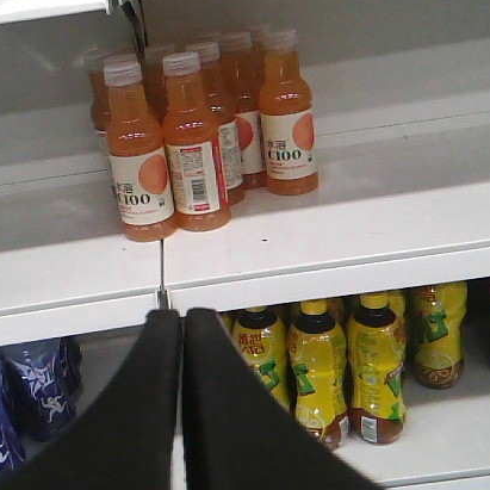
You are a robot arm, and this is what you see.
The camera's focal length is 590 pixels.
I need the width of the bottle at (190, 126).
1. 4.4 inches
2. 2.3 inches
2.
So how long's the bottle at (190, 126)?
1. 7.8 inches
2. 3.8 inches
1.
Quick one: depth of the bottle at (190, 126)?
1. 52.7 inches
2. 25.0 inches
3. 11.8 inches
2.
